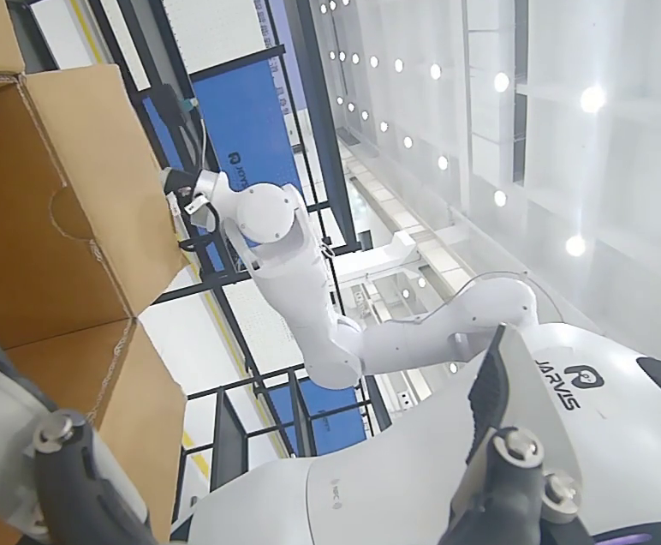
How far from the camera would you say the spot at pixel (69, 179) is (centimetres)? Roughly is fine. 34
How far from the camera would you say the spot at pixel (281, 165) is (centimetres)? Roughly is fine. 314
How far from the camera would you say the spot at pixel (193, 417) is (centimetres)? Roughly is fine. 233
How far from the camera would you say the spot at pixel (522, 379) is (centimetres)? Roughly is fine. 10
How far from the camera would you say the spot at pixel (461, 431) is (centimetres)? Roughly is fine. 45
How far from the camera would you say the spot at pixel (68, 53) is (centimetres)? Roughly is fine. 221
